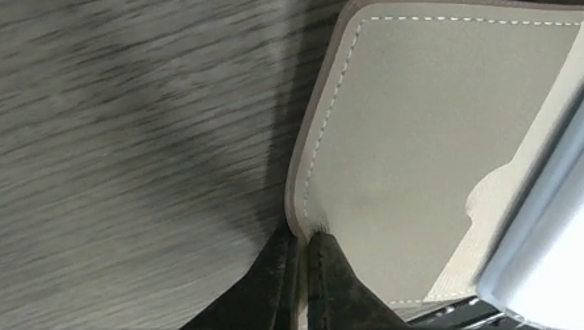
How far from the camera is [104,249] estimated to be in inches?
5.24

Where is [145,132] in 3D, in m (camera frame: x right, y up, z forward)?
(-0.030, 0.007, 0.117)

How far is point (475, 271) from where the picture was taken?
0.178m

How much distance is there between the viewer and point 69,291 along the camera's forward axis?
13.8 centimetres

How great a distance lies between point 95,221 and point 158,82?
0.037m

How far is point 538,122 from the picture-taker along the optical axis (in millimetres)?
146

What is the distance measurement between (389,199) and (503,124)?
3.4 centimetres

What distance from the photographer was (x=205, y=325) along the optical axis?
8.5 cm

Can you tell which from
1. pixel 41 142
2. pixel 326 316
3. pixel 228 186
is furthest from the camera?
pixel 228 186

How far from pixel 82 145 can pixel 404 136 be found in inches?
2.82

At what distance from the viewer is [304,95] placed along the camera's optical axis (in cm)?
12.3

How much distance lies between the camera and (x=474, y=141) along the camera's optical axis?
5.59 inches

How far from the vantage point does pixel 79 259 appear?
0.435 ft

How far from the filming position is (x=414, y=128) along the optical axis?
13.4 centimetres

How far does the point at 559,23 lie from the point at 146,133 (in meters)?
0.094

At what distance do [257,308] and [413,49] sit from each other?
6.4 centimetres

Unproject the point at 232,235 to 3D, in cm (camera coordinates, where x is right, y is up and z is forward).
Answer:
(-1.5, -1.8, 14.3)

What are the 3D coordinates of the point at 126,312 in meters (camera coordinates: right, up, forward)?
(-0.043, -0.039, 0.149)

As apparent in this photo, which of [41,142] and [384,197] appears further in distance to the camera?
[384,197]

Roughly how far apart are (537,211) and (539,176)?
1.1 cm

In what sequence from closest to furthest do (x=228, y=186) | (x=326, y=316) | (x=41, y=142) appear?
1. (x=326, y=316)
2. (x=41, y=142)
3. (x=228, y=186)

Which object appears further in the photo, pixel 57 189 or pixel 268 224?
pixel 268 224
